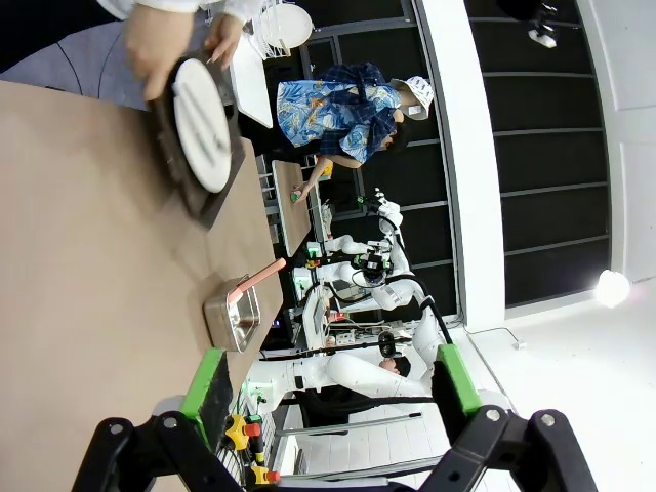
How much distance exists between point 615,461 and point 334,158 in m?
3.277

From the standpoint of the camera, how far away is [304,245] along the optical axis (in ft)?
9.486

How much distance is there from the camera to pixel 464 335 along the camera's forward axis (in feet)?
15.856

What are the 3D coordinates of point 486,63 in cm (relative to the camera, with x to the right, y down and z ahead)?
(210.9, -249.3, 418.0)

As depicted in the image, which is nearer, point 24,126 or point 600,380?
point 24,126

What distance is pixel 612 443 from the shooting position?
7.382 ft

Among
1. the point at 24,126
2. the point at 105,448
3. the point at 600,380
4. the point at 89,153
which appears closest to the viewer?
the point at 105,448

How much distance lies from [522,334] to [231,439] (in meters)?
4.639

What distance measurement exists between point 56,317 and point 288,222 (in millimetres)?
2016

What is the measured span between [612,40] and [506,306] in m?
4.313

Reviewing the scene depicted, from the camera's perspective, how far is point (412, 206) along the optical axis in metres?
4.898

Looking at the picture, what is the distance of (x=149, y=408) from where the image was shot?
1.434 ft

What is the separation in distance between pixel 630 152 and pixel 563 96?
1.277 metres

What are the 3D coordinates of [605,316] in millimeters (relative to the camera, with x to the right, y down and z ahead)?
(3987, 922, 4234)

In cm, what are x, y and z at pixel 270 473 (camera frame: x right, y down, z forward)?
(-17.7, 69.3, 101.8)

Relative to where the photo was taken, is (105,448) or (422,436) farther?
(422,436)

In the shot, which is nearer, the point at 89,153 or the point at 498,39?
the point at 89,153

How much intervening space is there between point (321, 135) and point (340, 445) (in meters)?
2.789

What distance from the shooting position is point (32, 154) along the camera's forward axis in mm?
292

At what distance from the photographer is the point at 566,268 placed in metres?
4.914

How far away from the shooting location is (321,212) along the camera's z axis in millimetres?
4144

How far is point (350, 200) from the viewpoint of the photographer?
4.837m

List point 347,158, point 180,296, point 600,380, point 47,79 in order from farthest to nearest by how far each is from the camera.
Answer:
point 600,380, point 347,158, point 47,79, point 180,296
